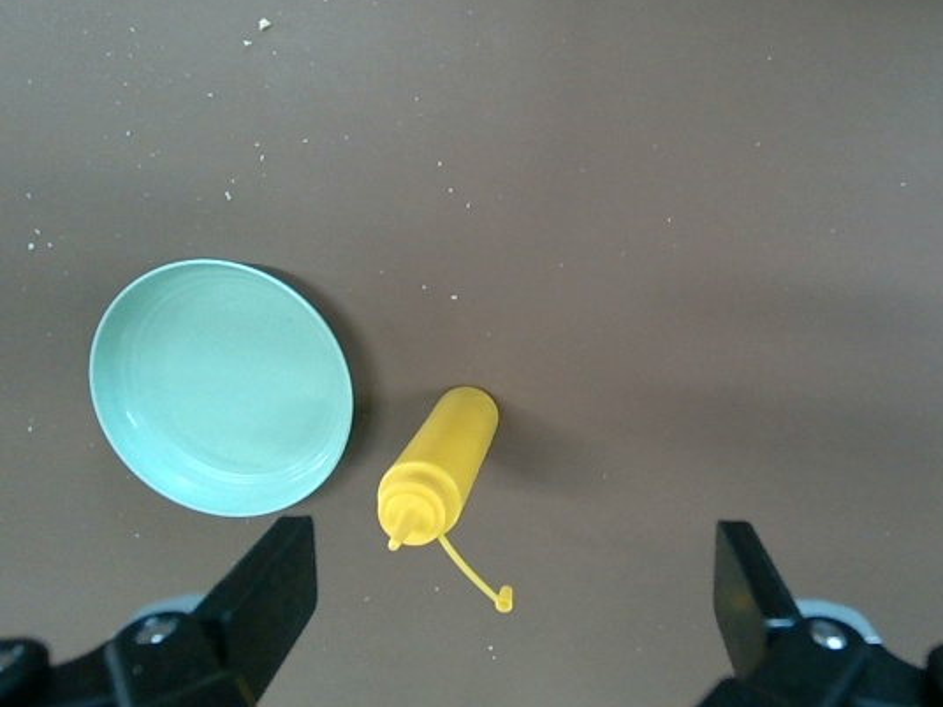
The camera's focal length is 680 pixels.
What's the spacing between the jaw tips and the yellow squeeze bottle? Tell me briefly. 0.224 meters.
